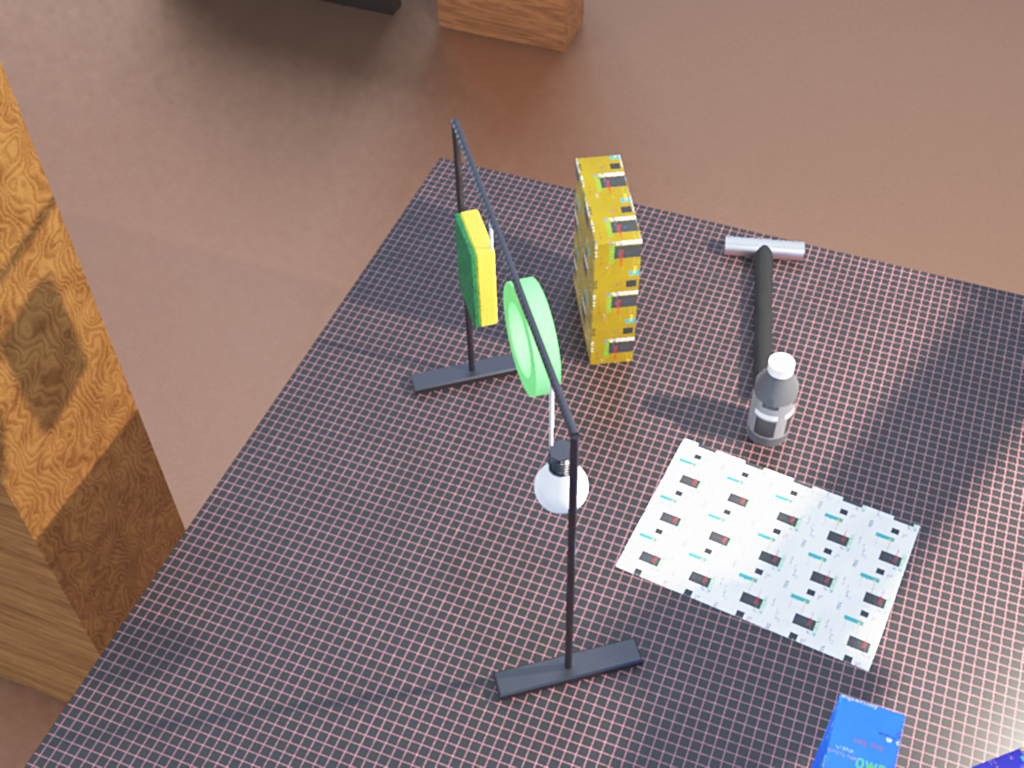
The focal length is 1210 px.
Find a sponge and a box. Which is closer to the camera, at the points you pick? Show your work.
Sponge: pixel (476, 268), depth ≈ 123.4 cm
Box: pixel (606, 258), depth ≈ 146.0 cm
Comparison: 123.4 < 146.0
Answer: sponge
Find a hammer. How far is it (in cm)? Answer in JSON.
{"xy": [763, 287], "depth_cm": 165.6}
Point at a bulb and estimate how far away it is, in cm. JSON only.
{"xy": [558, 480], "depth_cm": 112.9}
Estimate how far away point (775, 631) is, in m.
1.336
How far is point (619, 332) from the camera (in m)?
1.561
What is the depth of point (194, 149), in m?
3.123
